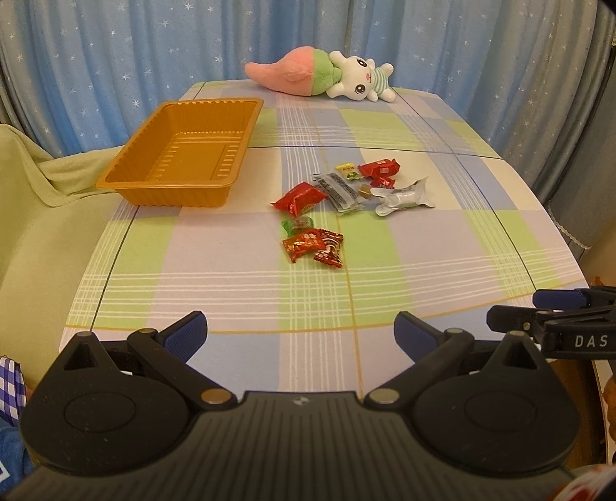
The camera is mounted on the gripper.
Query: So how far is the spot at pixel (472,263) from the empty orange tray at (169,195)? (in cm)
Result: roughly 42.8 cm
Query: How far away from the viewer does the red packet at (299,197) sit? (in cm)
Result: Around 37.3 cm.
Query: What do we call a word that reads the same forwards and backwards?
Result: A word that reads the same in both directions is called a palindrome.
Query: What's the camera's distance to the empty orange tray at (169,195)? (in cm)
Result: I'd say 36.0 cm.
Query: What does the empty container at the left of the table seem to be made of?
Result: Plastic
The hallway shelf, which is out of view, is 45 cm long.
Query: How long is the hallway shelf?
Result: The hallway shelf is 45 cm long.
Query: closest to cam between the spot at pixel (265,166) and the silver pouch at (403,197)?
Result: That would be the silver pouch at (403,197).
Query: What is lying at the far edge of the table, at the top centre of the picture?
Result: It is a plush toy with a white character's head and a pink and green body.
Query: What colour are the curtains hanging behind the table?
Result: Light blue
